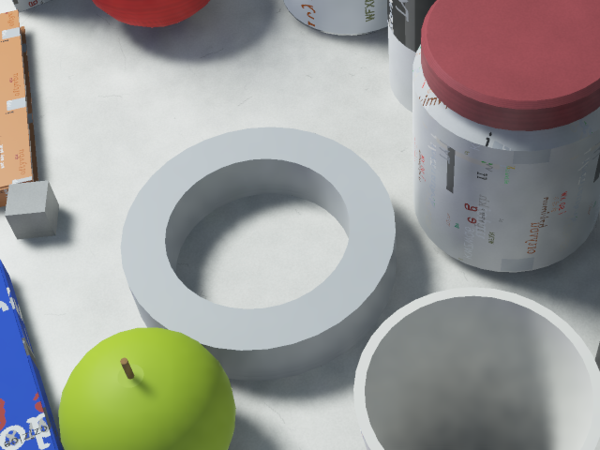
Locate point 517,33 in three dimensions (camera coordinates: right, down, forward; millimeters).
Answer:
(78, -68, 373)

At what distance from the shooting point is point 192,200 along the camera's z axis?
450 mm

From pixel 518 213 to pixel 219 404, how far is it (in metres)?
0.13

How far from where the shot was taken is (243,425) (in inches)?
15.83

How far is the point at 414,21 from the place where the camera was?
0.44 metres

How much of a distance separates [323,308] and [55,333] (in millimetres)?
116

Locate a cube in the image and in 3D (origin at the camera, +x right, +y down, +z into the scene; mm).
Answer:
[32, 210], at (-116, -6, 453)

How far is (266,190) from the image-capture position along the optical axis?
0.47 m

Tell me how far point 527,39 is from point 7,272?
237 millimetres

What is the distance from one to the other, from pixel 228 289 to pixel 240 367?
0.05 metres

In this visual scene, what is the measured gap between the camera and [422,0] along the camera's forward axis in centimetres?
43.2

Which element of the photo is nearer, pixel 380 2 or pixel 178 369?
pixel 178 369

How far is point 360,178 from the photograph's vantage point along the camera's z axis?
43.9 centimetres

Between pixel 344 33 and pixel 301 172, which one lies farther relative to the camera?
pixel 344 33

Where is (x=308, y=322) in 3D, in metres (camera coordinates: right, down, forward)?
(0.003, 0.037, 0.399)

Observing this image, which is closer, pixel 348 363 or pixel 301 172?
pixel 348 363

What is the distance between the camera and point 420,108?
387 millimetres

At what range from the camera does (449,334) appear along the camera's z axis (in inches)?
12.40

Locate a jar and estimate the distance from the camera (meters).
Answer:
(507, 129), 0.363 meters
